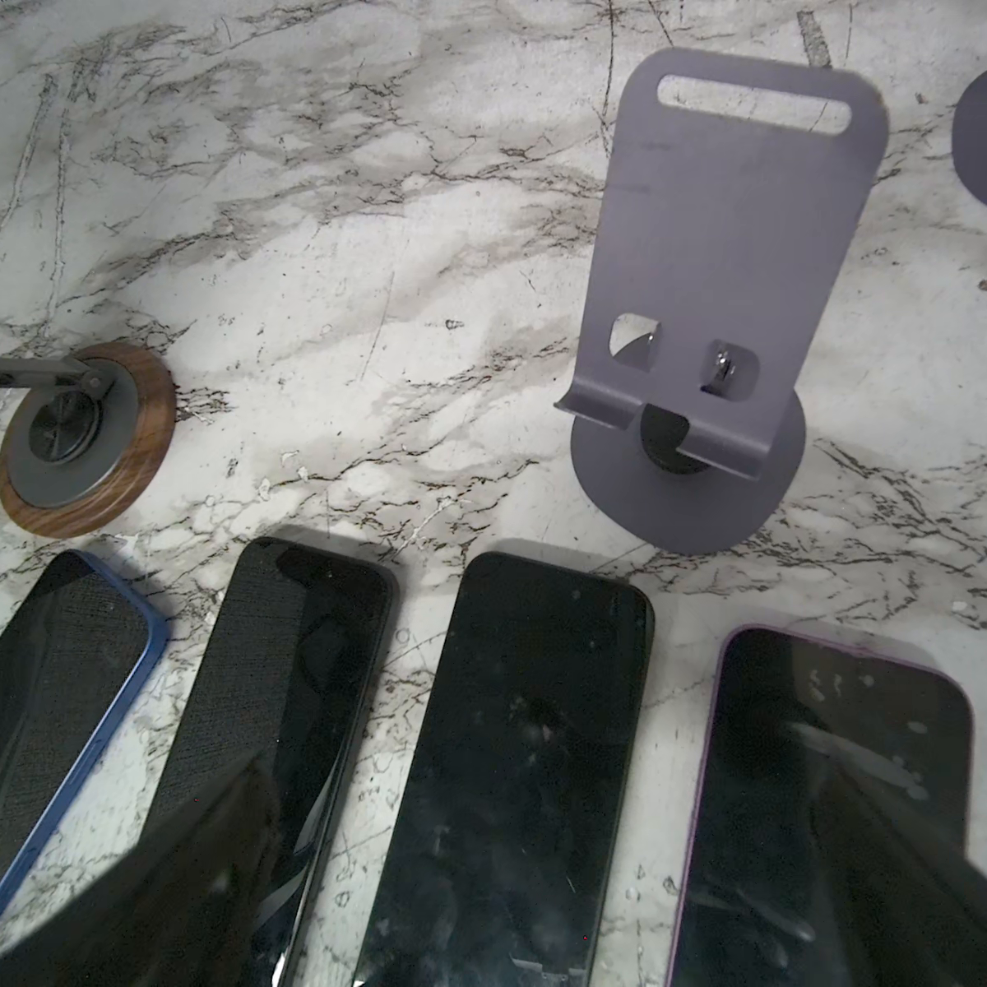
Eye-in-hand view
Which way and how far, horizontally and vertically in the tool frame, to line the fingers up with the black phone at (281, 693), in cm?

10.3 centimeters to the left, 7.3 centimeters down

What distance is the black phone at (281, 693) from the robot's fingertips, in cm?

15.6 centimeters

